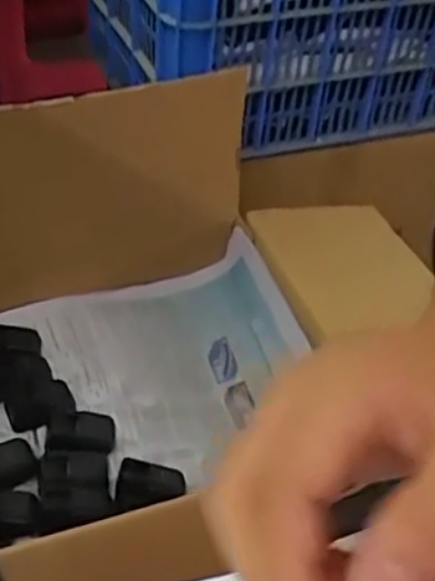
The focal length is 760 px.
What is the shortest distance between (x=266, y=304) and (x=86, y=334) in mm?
210

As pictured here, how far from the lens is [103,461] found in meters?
0.710

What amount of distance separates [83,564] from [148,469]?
14.4cm

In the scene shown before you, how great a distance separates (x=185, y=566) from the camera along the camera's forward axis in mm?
608

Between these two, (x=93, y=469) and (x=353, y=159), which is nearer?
(x=93, y=469)

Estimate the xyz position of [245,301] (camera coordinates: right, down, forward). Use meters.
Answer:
(0.032, 0.014, 0.891)

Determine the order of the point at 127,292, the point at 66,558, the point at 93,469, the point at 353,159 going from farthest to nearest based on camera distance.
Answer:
1. the point at 353,159
2. the point at 127,292
3. the point at 93,469
4. the point at 66,558

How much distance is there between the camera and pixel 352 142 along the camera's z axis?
1043 mm

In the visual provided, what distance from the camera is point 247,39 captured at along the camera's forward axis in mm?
888

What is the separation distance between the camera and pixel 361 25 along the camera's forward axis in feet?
3.083

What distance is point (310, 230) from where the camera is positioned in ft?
3.121

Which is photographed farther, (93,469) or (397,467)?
(93,469)

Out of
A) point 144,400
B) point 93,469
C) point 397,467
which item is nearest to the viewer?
point 397,467

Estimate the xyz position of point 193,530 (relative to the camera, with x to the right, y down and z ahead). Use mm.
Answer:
(-20, 198, 615)

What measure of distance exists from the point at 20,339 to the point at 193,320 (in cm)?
20.2

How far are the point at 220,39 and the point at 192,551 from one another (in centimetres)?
56.5

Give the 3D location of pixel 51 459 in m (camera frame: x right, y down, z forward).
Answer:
(-0.154, 0.158, 0.692)

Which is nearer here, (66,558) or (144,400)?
(66,558)

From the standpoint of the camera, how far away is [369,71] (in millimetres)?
984

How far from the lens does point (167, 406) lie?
0.805m

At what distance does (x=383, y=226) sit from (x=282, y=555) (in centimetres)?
82.1

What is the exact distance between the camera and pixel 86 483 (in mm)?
694

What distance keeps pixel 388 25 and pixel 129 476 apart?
621 mm
